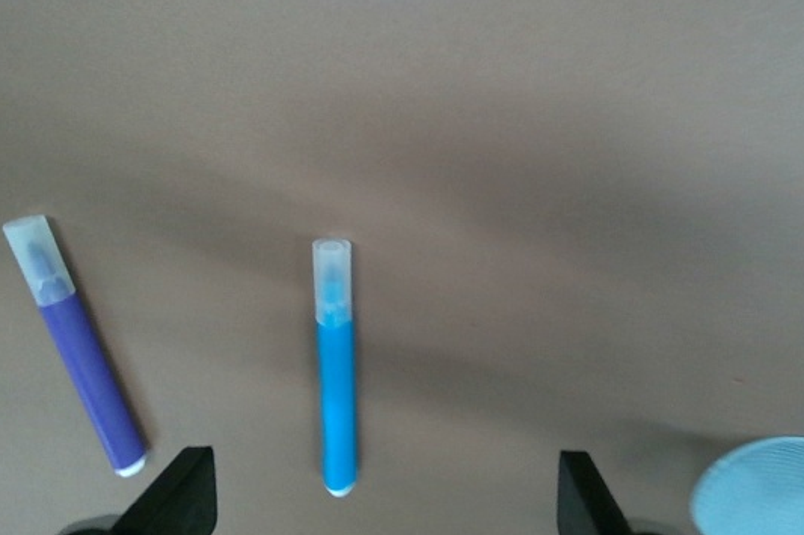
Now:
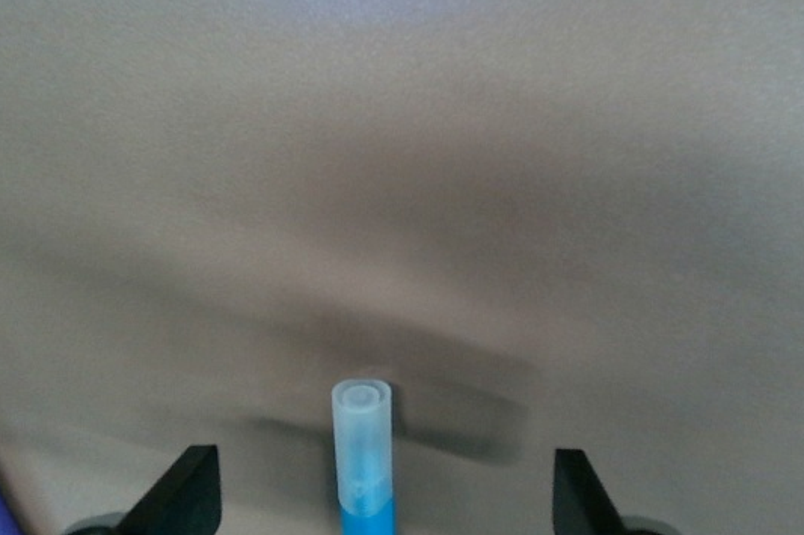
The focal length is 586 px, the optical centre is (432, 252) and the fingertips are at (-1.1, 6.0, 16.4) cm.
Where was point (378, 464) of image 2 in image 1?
[342, 294]
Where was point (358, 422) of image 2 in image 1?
[329, 263]
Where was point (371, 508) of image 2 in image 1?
[337, 321]
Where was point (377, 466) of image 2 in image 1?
[341, 294]
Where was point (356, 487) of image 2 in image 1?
[327, 307]
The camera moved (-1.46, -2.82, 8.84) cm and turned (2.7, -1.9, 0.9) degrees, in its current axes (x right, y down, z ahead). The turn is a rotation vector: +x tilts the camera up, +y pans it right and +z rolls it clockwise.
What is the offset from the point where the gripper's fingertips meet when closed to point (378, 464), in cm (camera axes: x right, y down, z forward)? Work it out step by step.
Match in image 1: (342, 294)
Lens distortion: small
Corrected for the turn = (342, 294) rotated by (-2.7, 1.9, -0.9) degrees = (362, 323)
Parallax in y = 323 - 464 = -141 px
Pixels from centre = 323 - 252 = 71 px
Depth = (focal length * move down - pixels from centre * move ahead) / parallax = (586 * (-2.82) - 71 * 8.84) / (-141) = (-1652.52 - 627.64) / (-141) = -2280.16 / (-141) = 16.2 cm
Right of the camera = (x - centre x) * depth / focal length = (378 - 432) * 16.2 / 586 = -1.5 cm
Down from the camera = (y - centre y) * depth / focal length = (464 - 252) * 16.2 / 586 = 5.9 cm
Offset = (right, down, depth) - fingertips = (-1.5, 5.9, 16.2) - (-1.1, 6.0, 16.4) = (-0.4, -0.1, -0.2) cm
Between the fingers? yes
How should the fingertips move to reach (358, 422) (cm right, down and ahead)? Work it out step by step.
Match in image 1: (329, 263)
Lens distortion: small
Corrected for the turn = (329, 263) rotated by (-2.7, 1.9, -0.9) degrees = (349, 292)
Parallax in y = 292 - 422 = -130 px
Pixels from centre = 292 - 252 = 40 px
Depth = (focal length * move down - pixels from centre * move ahead) / parallax = (586 * (-2.82) - 40 * 8.84) / (-130) = (-1652.52 - 353.6) / (-130) = -2006.12 / (-130) = 15.4 cm
Right of the camera = (x - centre x) * depth / focal length = (358 - 432) * 15.4 / 586 = -1.9 cm
Down from the camera = (y - centre y) * depth / focal length = (422 - 252) * 15.4 / 586 = 4.5 cm
Offset = (right, down, depth) - fingertips = (-1.9, 4.5, 15.4) - (-1.1, 6.0, 16.4) = (-0.8, -1.5, -1.0) cm
Between the fingers? maybe
